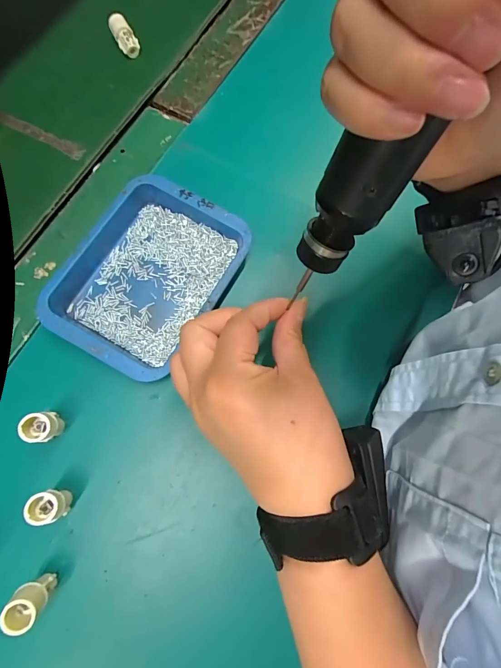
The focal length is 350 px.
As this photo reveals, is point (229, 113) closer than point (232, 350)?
No

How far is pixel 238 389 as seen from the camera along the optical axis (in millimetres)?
174

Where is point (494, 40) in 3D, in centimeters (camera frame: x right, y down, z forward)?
(6.4, -7.7, 9.3)

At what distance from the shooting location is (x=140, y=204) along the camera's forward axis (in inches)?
12.53

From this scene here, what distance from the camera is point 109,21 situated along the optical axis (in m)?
0.376

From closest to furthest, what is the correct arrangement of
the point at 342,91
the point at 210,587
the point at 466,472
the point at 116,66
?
the point at 342,91 < the point at 466,472 < the point at 116,66 < the point at 210,587

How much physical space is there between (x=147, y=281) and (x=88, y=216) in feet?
0.283

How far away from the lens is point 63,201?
0.329 metres

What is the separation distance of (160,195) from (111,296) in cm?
9.9

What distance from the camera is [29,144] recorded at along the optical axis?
1.143 feet

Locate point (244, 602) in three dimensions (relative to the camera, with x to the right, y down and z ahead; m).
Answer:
(-0.016, 0.685, 0.903)

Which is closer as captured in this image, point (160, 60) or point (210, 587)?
point (160, 60)

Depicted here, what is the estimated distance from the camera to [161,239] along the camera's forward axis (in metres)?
0.313

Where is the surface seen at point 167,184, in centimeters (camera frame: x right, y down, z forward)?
(-7.2, -13.0, 30.8)

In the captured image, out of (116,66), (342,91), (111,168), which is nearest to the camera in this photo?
(342,91)

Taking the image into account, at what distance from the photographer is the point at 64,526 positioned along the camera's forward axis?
0.255 m

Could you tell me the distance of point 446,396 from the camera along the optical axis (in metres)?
0.208

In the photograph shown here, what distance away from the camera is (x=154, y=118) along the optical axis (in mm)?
357

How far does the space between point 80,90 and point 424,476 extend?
0.459 meters

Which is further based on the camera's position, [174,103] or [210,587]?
[210,587]

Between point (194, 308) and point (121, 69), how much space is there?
0.294 metres

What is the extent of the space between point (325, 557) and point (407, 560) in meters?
0.058

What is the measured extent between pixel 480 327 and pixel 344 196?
0.377ft
